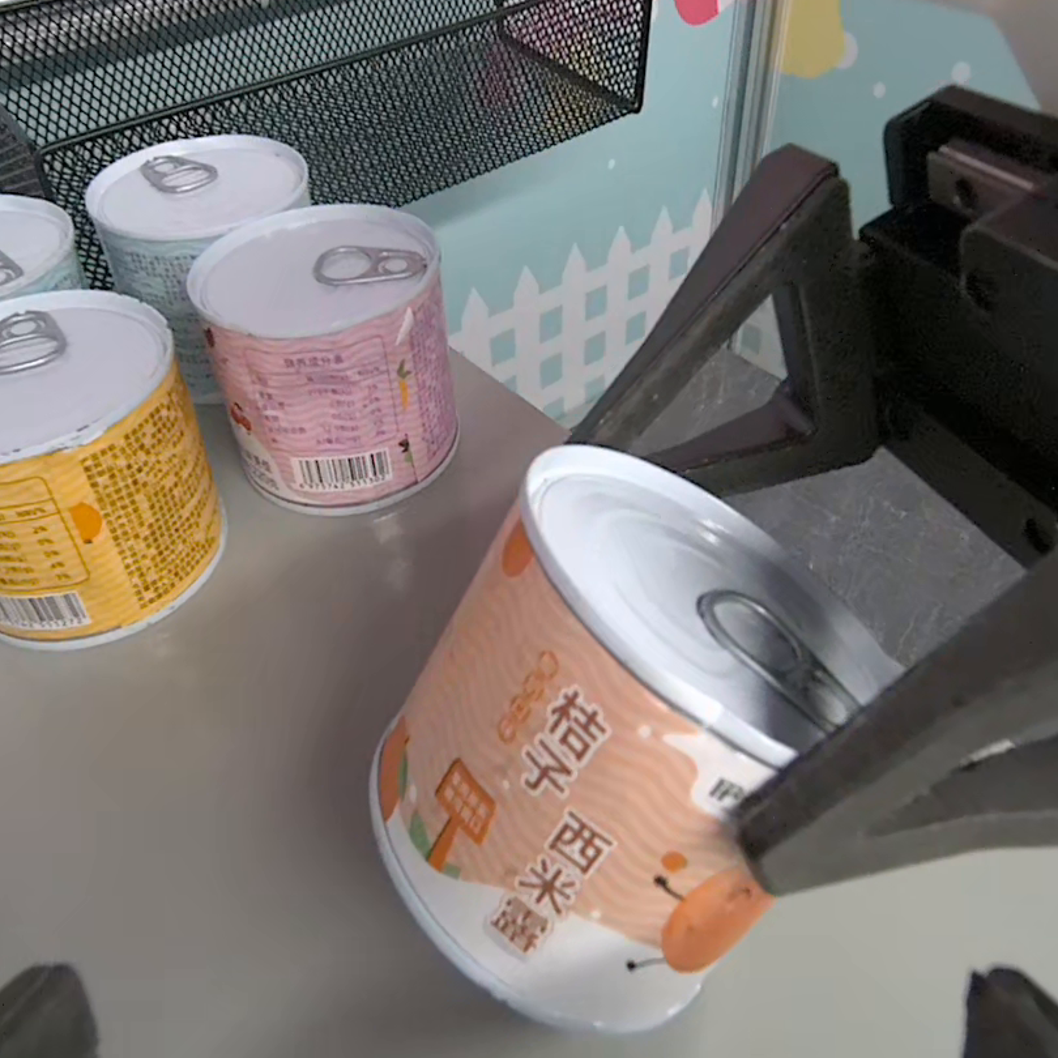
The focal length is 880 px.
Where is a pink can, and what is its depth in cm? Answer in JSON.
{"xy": [324, 365], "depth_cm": 24.4}
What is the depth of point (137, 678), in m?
0.233
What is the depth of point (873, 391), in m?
0.193
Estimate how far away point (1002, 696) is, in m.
0.103
